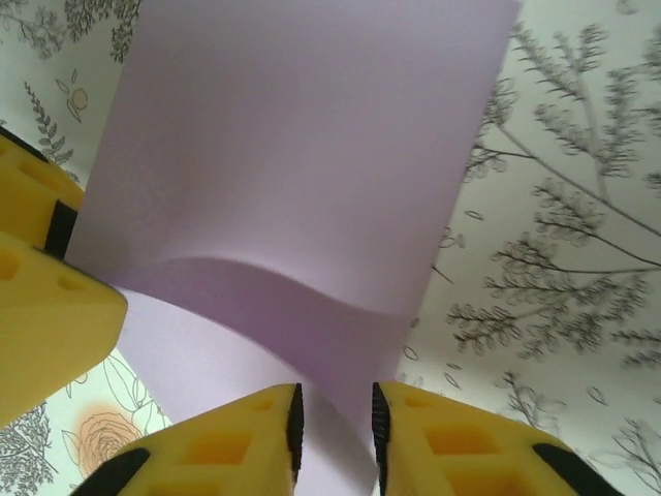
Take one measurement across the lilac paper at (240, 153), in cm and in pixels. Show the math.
True span ~ 11.5 cm
Endpoints: (111, 111), (445, 222)
Apparent span = sqrt((445 - 111)**2 + (222 - 111)**2) = 352 px
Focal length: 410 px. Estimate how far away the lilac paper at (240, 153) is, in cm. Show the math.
Distance = focal length * true span / apparent span = 410 * 11.5 / 352 = 13.4 cm
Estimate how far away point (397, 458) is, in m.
0.07
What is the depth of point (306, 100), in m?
0.12
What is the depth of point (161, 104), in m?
0.13
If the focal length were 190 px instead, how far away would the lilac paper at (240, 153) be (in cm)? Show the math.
Distance = focal length * true span / apparent span = 190 * 11.5 / 352 = 6.2 cm
